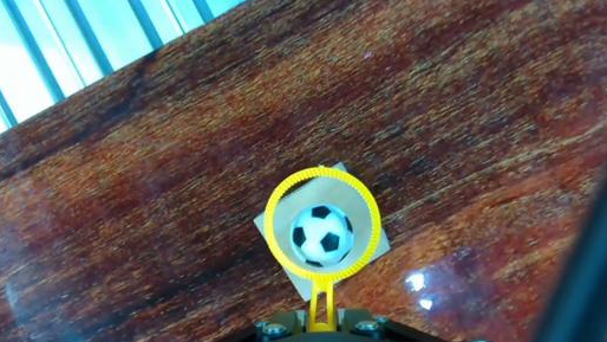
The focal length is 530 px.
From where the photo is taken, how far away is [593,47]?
1.155 feet

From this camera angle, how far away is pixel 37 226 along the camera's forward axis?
396 millimetres

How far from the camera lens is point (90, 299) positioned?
395mm

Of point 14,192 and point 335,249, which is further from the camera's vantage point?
point 14,192

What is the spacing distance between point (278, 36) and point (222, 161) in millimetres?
95

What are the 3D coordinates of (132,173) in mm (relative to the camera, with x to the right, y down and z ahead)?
(-122, 2, 387)

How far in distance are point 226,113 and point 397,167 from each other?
12.6 centimetres

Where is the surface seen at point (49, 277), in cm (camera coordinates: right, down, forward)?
(-18.6, 7.8, 39.7)

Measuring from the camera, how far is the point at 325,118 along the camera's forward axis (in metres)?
0.37

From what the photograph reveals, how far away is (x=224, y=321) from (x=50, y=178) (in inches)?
6.39

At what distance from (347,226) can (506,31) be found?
0.18 m

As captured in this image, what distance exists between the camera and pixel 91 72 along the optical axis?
0.39 meters

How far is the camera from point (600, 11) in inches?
13.79

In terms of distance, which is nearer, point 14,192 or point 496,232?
point 496,232

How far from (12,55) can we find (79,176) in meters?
0.10

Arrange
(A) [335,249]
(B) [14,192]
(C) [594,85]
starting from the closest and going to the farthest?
(A) [335,249] < (C) [594,85] < (B) [14,192]

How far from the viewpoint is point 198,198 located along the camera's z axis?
1.257ft

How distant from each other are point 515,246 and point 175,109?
0.26 m

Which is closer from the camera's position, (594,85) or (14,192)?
(594,85)

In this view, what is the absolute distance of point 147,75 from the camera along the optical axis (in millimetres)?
382

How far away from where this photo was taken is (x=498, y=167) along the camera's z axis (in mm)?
363

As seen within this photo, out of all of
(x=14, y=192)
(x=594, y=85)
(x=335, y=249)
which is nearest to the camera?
(x=335, y=249)

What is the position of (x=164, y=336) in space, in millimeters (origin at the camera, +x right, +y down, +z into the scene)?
(-101, 120, 391)
